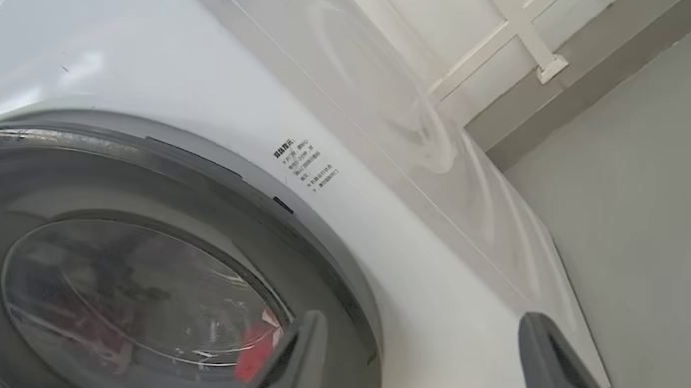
Estimate, in the real 3D scene, the distance from the spot at (509, 299) to the spot at (567, 31).
Options: 45 inches | 98 inches | 20 inches

45 inches

How far back from the lens is the spot at (552, 301)?
Options: 23 inches | 13 inches | 4 inches | 8 inches

23 inches

does the camera sit more than 33 inches from the spot at (145, 212)
Options: Yes | No

No

What is the depth value of the spot at (187, 221)?
Options: 17 inches | 26 inches

17 inches

Estimate depth: the spot at (254, 345).
Options: 18 inches | 25 inches | 36 inches

25 inches

camera to the spot at (567, 31) distance pls
Options: 54 inches | 32 inches

54 inches

